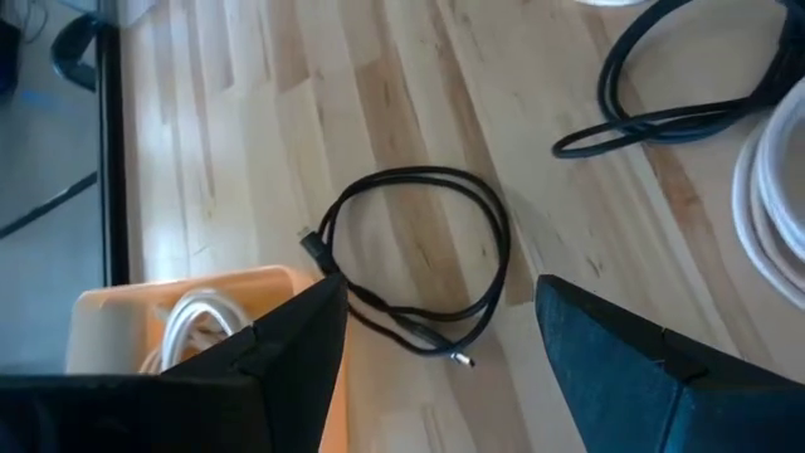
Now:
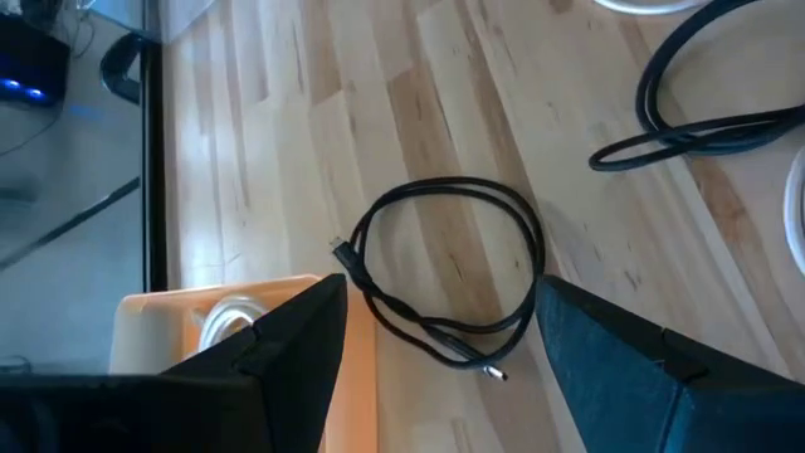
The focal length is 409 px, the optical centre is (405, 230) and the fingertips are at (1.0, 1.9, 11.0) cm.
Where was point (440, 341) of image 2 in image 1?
[409, 330]
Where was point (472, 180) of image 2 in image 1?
[440, 169]
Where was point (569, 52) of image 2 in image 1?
[534, 42]
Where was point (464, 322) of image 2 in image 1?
[432, 311]
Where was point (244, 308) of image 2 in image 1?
[210, 301]
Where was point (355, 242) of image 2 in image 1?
[323, 232]
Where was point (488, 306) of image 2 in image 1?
[456, 293]
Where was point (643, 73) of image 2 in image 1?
[604, 64]
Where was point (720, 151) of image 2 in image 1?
[674, 140]
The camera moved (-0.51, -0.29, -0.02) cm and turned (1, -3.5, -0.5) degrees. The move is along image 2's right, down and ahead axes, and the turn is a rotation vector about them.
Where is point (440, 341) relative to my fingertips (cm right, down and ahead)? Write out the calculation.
Match in image 1: (409, 330)
Lens distortion: small
Without the rotation = (409, 330) rotated by (-1, 3.5, 0.5) degrees = (433, 338)
Shift in x = 433 - 440 = -7 px, too small to triangulate
Depth by eye ≈ 28.2 cm
Right of the camera = (x - centre x) · depth / focal length = (440 - 405) · 28.2 / 409 = 2.4 cm
Down from the camera = (y - centre y) · depth / focal length = (341 - 230) · 28.2 / 409 = 7.7 cm
Offset = (right, down, depth) - fingertips = (2.4, 7.7, 28.2) - (1.0, 1.9, 11.0) = (1.4, 5.8, 17.2) cm
Between the fingers? no
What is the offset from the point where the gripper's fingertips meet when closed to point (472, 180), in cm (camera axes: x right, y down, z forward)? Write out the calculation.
Match in image 1: (440, 169)
Lens distortion: small
Without the rotation = (440, 169) rotated by (-1, 3.5, 0.5) degrees = (466, 176)
Shift in x = 466 - 472 = -6 px, too small to triangulate
Depth by eye ≈ 30.3 cm
Right of the camera = (x - centre x) · depth / focal length = (472 - 405) · 30.3 / 409 = 5.0 cm
Down from the camera = (y - centre y) · depth / focal length = (180 - 230) · 30.3 / 409 = -3.7 cm
Offset = (right, down, depth) - fingertips = (5.0, -3.7, 30.3) - (1.0, 1.9, 11.0) = (4.0, -5.6, 19.3) cm
Between the fingers? no
